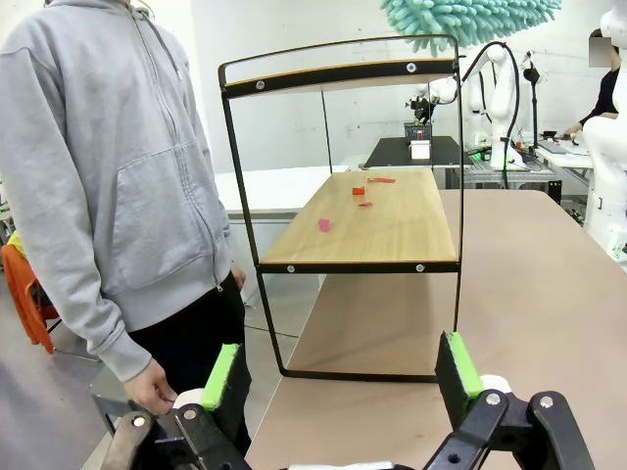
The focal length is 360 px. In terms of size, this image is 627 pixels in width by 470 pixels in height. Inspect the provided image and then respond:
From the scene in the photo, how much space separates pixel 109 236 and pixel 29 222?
0.129 metres

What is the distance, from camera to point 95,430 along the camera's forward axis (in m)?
1.212

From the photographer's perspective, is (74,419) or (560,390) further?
(74,419)

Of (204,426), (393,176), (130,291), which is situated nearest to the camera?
(204,426)

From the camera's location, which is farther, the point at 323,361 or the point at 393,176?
the point at 393,176

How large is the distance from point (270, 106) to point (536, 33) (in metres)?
2.629

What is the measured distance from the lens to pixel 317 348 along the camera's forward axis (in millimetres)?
464

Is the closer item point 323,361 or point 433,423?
point 433,423

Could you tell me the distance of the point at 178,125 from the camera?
0.563m

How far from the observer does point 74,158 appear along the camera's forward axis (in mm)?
393

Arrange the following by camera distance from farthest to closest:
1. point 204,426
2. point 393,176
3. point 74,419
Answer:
point 74,419 → point 393,176 → point 204,426

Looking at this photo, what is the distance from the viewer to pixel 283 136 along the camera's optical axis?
311.5cm

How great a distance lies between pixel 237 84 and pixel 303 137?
3.311m

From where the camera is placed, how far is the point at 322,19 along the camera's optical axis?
2934mm

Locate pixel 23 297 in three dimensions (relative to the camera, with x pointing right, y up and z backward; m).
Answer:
(-1.668, -0.325, -1.517)

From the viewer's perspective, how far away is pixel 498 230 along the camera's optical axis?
2.415 feet

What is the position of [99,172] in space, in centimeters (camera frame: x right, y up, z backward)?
(-29.8, 9.3, -42.3)

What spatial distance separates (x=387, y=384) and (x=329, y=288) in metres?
0.244

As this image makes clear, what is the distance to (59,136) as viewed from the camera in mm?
351

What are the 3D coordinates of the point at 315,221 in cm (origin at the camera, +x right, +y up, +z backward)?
(0.1, 2.3, -44.6)

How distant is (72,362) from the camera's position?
164.2cm

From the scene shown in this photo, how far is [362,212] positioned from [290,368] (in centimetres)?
22.2

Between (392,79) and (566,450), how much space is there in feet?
0.955
